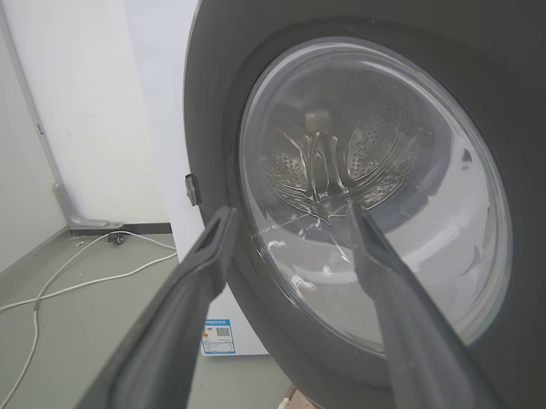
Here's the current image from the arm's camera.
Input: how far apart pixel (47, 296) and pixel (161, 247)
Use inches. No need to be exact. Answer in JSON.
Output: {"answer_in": 15}
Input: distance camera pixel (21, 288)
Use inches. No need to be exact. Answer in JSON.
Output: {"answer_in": 38}
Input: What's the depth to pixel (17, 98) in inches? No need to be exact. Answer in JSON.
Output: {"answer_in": 37}
